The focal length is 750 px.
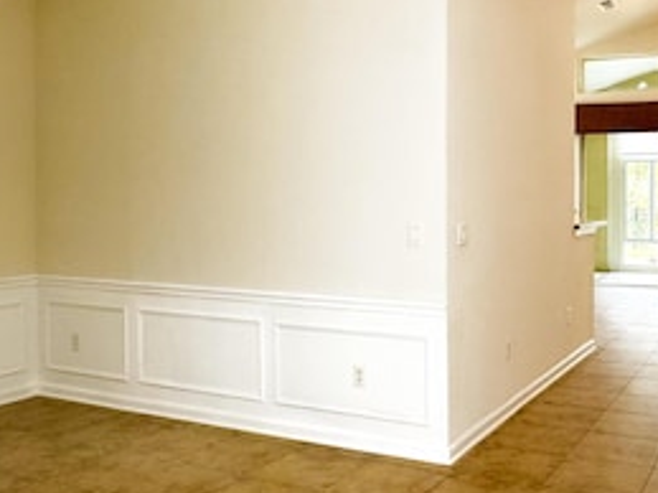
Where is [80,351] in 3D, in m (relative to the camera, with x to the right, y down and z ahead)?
(-1.65, 0.71, 5.64)

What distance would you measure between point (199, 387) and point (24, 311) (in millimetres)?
1616

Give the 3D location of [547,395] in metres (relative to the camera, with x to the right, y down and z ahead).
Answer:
(1.53, 1.03, 5.08)

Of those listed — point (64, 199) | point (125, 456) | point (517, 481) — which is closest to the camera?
point (517, 481)

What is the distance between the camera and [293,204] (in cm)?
442

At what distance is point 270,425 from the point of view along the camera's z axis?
15.3ft

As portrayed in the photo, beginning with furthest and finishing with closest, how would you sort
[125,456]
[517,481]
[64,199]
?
[64,199] → [125,456] → [517,481]

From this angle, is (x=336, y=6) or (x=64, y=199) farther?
(x=64, y=199)

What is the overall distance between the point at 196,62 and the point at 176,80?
204 mm

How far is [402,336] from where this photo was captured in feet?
13.2

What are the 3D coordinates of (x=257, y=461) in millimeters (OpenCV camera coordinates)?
(-341, 1141, 4235)

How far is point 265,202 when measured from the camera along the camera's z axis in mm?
4543

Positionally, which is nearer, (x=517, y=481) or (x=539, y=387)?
(x=517, y=481)

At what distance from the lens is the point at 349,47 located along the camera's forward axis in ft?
13.4

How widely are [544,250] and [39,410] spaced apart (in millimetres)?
3567

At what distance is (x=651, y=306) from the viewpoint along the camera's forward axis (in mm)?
8527

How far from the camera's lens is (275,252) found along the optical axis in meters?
4.53

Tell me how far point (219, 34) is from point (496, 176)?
1883mm

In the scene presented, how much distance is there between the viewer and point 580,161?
35.4 feet

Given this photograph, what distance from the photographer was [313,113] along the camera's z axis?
4.27m

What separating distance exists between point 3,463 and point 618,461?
330 centimetres

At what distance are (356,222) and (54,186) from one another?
8.47 ft
